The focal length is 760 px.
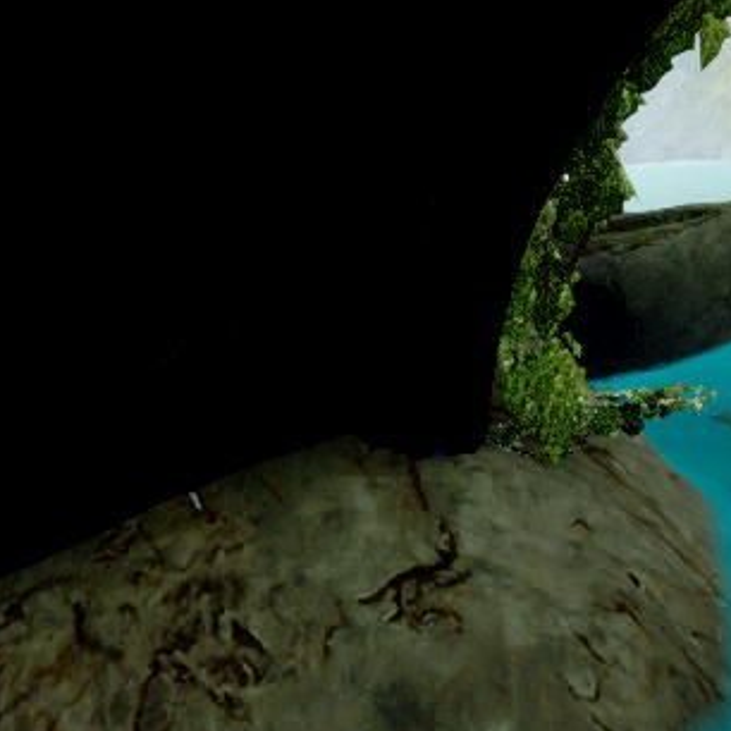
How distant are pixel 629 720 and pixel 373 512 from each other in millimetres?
1461

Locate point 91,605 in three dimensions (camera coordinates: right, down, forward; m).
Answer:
(-1.21, 1.07, 3.66)

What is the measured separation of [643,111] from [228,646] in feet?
201

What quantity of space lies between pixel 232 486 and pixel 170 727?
3.71 feet

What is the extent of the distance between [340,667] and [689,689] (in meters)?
1.55

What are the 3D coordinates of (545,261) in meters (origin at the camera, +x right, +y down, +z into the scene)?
(0.90, -0.52, 3.68)

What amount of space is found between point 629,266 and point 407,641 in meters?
5.26

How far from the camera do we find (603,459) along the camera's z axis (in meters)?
4.78

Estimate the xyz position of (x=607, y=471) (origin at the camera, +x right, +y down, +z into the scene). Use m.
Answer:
(1.52, 0.65, 4.66)

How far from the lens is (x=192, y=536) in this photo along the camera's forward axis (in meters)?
3.85

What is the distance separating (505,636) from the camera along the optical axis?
3426mm

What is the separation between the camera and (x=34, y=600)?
3703mm

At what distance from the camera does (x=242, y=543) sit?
3.80m

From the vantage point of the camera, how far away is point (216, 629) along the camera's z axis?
353 centimetres

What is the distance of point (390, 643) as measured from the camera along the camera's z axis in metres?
3.41

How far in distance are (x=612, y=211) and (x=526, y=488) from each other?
172 cm

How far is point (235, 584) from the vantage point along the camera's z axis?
12.0 ft

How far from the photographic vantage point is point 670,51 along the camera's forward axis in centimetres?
269
